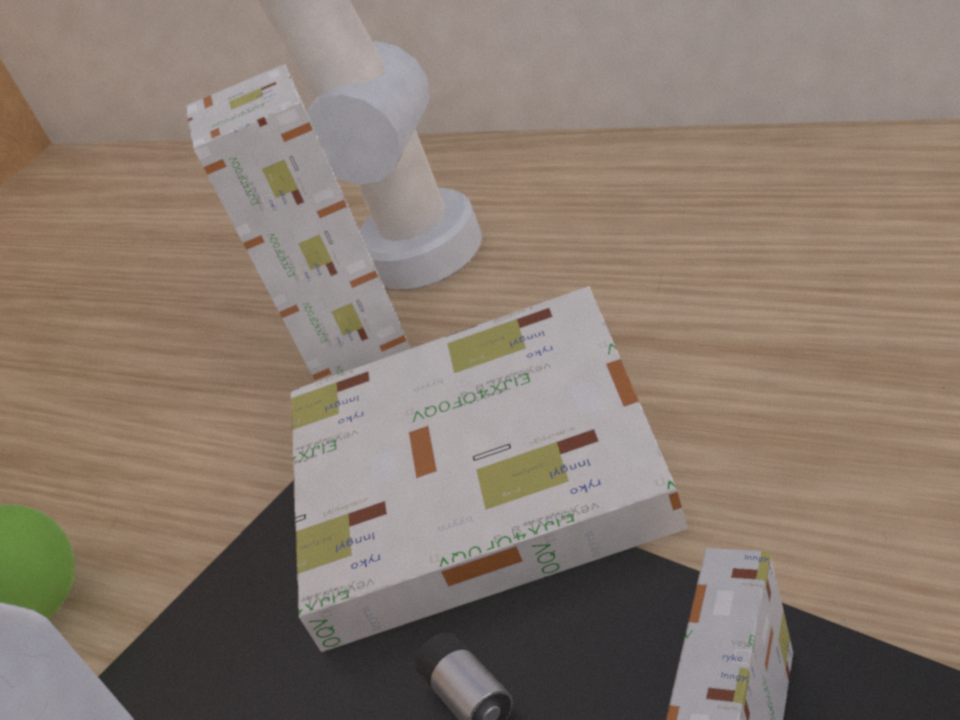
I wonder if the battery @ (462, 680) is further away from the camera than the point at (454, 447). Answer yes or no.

No.

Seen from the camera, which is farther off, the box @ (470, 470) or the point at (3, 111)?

point at (3, 111)

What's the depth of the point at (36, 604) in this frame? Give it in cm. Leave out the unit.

68.4

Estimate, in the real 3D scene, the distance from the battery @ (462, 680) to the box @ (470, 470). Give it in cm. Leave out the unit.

13.6

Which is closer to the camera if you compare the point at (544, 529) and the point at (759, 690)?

point at (759, 690)

